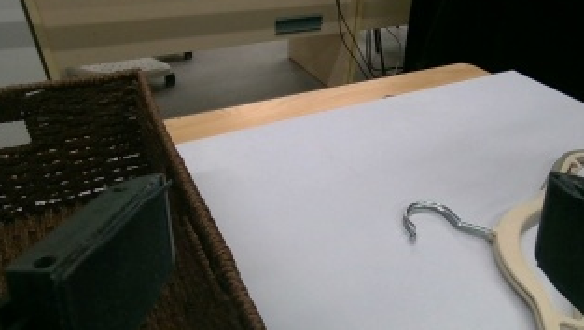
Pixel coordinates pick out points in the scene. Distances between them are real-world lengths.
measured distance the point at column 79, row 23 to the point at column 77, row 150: 45 inches
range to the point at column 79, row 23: 51 inches
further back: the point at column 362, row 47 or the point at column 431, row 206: the point at column 362, row 47
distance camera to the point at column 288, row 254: 14 inches
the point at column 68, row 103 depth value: 13 inches
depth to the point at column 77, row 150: 14 inches
